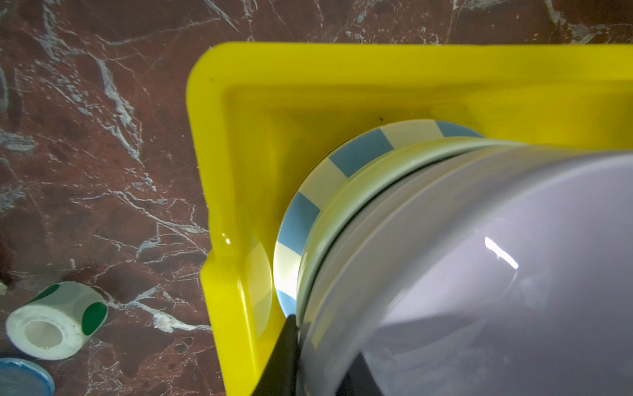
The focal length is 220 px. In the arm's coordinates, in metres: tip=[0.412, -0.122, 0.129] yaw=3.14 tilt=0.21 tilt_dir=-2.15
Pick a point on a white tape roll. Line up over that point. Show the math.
White tape roll: pixel (58, 315)
Going straight down, the gripper lands at: (303, 244)
Error right in the picture ≈ -0.196 m
Error up in the picture ≈ -0.058 m
Picture right, in the arm's axes = (cos(yaw), sin(yaw)) = (cos(3.14), sin(3.14)) = (-1.000, 0.002)
Picture up, in the arm's axes = (-sin(yaw), cos(yaw)) = (-0.002, -1.000)
Move = error right * picture right + error up * picture up = -0.196 * (-1.000, 0.002) + (-0.058) * (-0.002, -1.000) = (0.196, 0.058) m
Target = tip + move = (0.412, -0.122) + (0.196, 0.058) = (0.608, -0.064) m
Length of the move = sqrt(0.196^2 + 0.058^2) = 0.204 m
Lined up already (within 0.02 m)? 0.204 >= 0.02, so no
